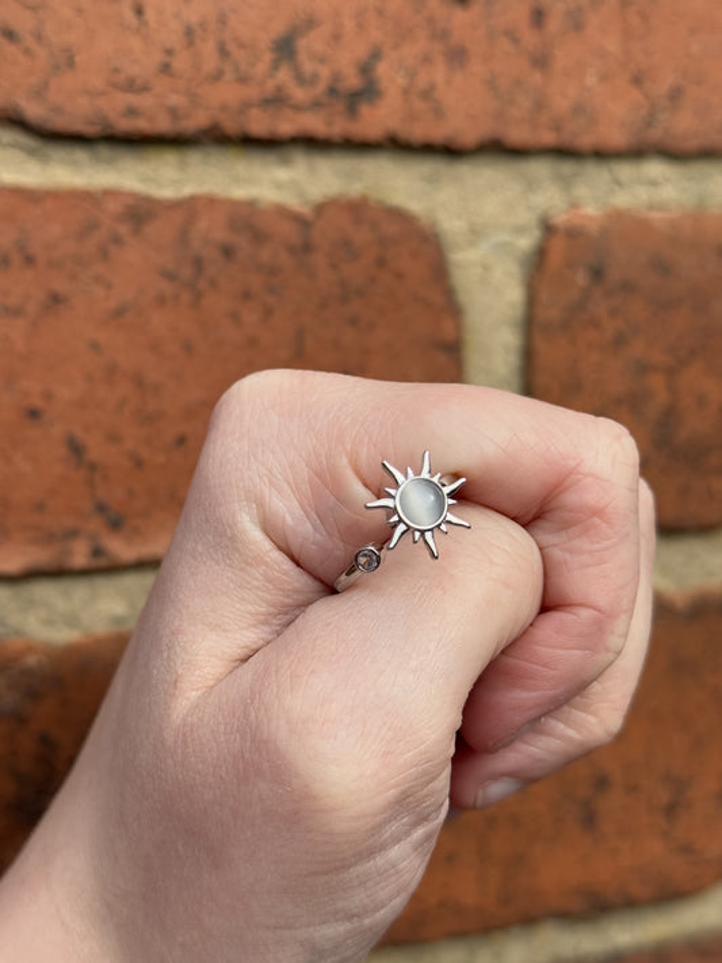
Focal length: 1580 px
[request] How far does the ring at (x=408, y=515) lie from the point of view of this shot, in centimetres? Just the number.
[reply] 18.7
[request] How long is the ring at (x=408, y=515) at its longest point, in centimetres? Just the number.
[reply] 1.9
